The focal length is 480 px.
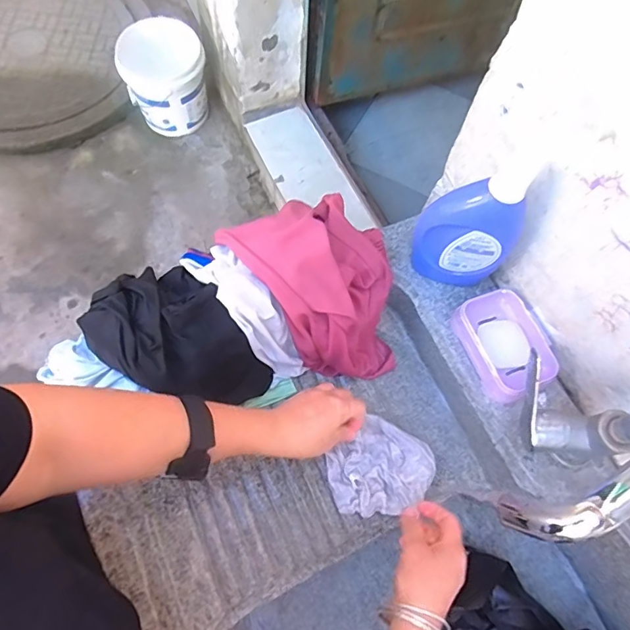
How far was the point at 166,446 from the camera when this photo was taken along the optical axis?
396mm

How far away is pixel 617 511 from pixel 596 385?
0.898ft

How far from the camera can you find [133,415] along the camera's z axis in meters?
0.38

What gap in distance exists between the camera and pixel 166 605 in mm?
471

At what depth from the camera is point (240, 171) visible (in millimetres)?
1653

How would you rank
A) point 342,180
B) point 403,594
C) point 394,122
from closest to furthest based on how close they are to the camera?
1. point 403,594
2. point 342,180
3. point 394,122

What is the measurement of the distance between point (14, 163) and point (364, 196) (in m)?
1.28

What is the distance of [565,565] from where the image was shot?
66.1 centimetres

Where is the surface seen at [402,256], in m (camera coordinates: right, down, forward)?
(0.116, -0.078, 0.635)

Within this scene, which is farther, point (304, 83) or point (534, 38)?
point (304, 83)

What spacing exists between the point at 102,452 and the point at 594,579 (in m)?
0.62

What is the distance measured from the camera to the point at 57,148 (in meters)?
1.72

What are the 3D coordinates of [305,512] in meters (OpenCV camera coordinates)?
(-0.011, 0.226, 0.550)

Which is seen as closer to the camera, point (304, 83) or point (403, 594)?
point (403, 594)

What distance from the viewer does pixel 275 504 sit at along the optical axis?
1.785 feet

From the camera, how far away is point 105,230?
1.60m

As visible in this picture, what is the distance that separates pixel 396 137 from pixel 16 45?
5.314ft

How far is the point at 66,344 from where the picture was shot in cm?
52.7

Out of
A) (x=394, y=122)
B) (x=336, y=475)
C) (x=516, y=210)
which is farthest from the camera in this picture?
(x=394, y=122)

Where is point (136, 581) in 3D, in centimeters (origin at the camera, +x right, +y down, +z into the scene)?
(-17.6, 26.3, 47.4)

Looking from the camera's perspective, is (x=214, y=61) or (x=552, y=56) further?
(x=214, y=61)

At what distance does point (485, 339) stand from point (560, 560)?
35.2 cm

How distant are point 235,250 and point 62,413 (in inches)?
10.14
